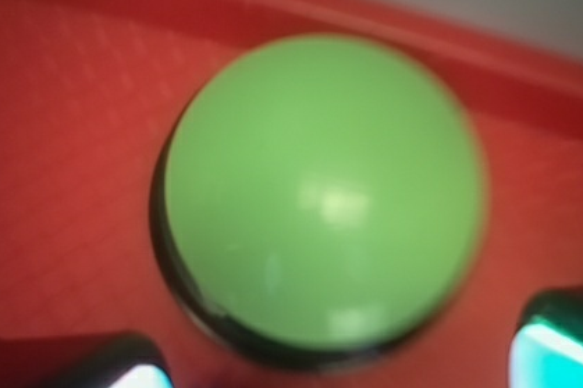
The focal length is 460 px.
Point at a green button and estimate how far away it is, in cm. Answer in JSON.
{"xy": [326, 181], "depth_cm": 9.7}
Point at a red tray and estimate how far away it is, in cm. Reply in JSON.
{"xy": [73, 39], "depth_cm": 13.3}
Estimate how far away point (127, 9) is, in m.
0.134
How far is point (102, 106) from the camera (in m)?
0.130
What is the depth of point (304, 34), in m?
0.137
